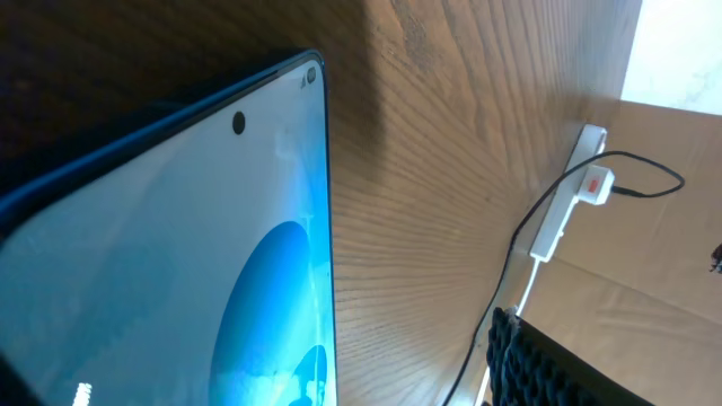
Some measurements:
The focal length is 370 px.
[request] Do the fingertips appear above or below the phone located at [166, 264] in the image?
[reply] below
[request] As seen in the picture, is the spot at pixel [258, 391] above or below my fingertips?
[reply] below
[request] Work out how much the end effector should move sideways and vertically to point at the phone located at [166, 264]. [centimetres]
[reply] left 3.1 cm, then up 3.7 cm
